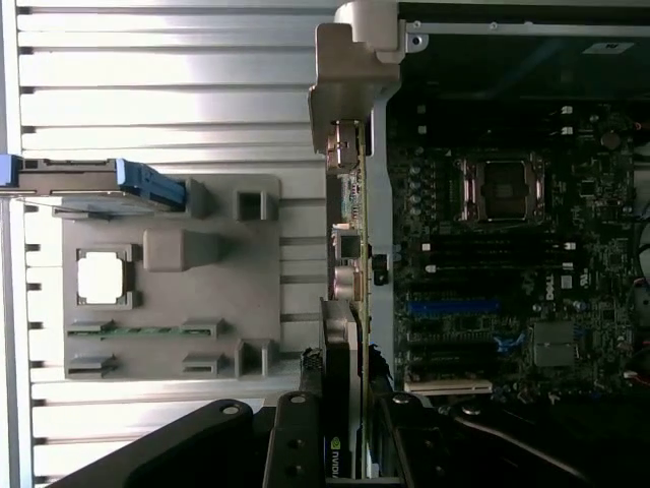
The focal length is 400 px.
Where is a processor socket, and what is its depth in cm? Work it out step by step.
Location: (504, 183)
Edge pixels: (464, 187), (543, 187)
Size in the image = 543 - 464 = 79 px
Physical size ≈ 8.3 cm
Distance = focal length * physical size / size in the image = 400 * 8.3 / 79 = 42.0 cm
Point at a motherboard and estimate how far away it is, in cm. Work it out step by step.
Location: (515, 273)
Edge pixels: (514, 103), (514, 397)
Size in the image = 397 - 103 = 294 px
Physical size ≈ 30.1 cm
Distance = focal length * physical size / size in the image = 400 * 30.1 / 294 = 41.0 cm
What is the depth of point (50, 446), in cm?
41.1
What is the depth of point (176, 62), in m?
0.409
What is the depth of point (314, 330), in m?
0.417
